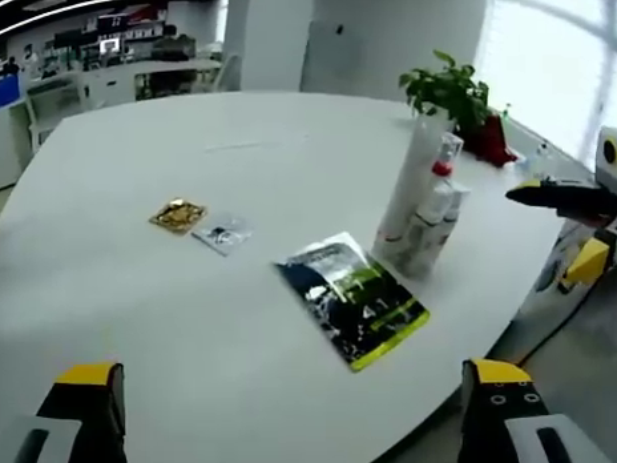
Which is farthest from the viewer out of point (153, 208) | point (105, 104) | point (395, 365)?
point (105, 104)

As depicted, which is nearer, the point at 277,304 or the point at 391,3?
the point at 277,304

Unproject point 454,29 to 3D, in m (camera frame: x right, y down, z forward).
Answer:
(1.376, -1.854, 1.849)

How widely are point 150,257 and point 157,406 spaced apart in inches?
6.96

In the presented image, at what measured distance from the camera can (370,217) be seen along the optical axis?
0.43 m

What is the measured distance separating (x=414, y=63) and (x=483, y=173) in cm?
220.5

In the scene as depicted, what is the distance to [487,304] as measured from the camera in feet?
1.05

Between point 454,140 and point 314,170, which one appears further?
point 314,170

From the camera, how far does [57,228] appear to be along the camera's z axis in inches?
11.41

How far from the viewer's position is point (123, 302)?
0.24 meters

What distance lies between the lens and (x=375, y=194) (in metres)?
0.49

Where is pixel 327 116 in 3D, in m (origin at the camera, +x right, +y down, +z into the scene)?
(0.068, -0.388, 0.899)

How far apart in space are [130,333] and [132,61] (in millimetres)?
4968

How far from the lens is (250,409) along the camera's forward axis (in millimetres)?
187

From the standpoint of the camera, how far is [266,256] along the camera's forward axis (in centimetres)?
32.8

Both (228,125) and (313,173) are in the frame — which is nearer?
(313,173)

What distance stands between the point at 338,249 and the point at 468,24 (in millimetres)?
2730

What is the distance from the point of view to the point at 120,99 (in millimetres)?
1673

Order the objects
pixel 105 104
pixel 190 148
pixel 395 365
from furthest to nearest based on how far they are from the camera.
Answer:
pixel 105 104
pixel 190 148
pixel 395 365

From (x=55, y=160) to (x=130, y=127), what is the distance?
237mm

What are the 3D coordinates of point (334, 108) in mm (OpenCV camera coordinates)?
(105, -476, 1020)

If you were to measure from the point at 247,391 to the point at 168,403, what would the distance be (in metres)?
0.07

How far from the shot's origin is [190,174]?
0.45 meters
